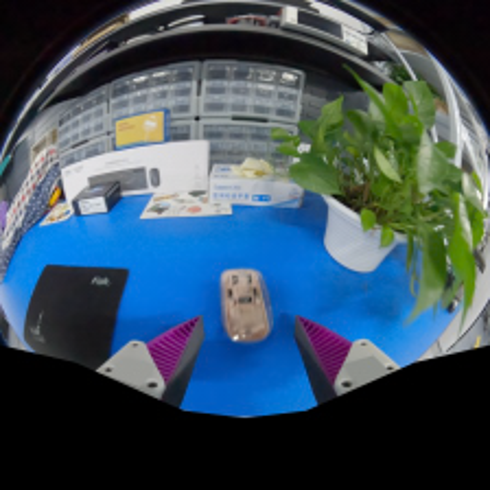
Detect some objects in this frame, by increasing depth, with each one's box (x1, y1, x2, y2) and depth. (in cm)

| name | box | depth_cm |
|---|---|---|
| beige computer mouse | [221, 269, 271, 343] | 23.4 |
| yellow box | [116, 109, 171, 149] | 36.6 |
| small black box | [72, 182, 120, 214] | 37.0 |
| clear plastic drawer cabinet | [199, 61, 304, 122] | 37.9 |
| blue and white box | [210, 164, 304, 208] | 42.2 |
| printed paper card | [140, 190, 232, 219] | 43.7 |
| clear plastic drawer cabinet | [109, 120, 197, 151] | 43.8 |
| clear plastic drawer cabinet | [199, 118, 298, 168] | 48.5 |

